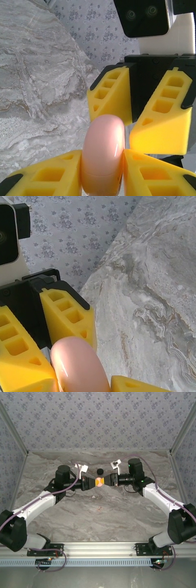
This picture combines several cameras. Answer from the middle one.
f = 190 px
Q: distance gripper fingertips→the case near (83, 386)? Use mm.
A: 13 millimetres
